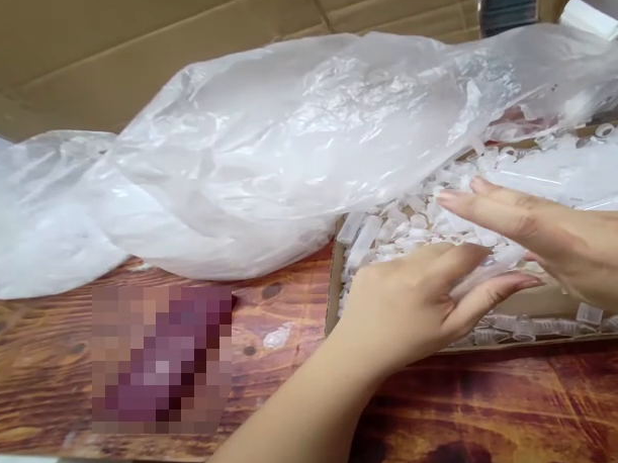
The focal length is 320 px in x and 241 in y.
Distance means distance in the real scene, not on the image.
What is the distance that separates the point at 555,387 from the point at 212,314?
14.34 inches

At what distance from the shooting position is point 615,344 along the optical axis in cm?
17.7

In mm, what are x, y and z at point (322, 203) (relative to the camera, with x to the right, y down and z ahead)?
(11, -25, 236)

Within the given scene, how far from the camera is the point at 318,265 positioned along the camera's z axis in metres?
0.380

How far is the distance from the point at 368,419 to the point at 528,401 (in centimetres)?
12.9

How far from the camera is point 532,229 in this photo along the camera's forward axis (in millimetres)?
119

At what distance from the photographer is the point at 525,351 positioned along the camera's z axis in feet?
0.686

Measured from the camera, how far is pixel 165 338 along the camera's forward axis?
43.4 cm

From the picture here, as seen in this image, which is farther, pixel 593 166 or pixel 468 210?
pixel 593 166

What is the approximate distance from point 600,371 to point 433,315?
15.5 cm

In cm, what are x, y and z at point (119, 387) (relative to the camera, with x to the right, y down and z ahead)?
(-17.5, 20.2, 36.6)

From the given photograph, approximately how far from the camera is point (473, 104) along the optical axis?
0.207 m

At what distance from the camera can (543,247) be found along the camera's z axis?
0.119 metres

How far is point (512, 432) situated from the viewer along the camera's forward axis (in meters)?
0.179

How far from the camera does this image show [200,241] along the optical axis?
35.7cm

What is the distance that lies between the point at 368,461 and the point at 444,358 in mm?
112

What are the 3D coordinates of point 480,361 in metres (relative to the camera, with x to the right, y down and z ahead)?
(0.133, 0.138, 0.222)

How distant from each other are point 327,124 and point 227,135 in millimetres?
61

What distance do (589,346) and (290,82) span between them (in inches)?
13.12
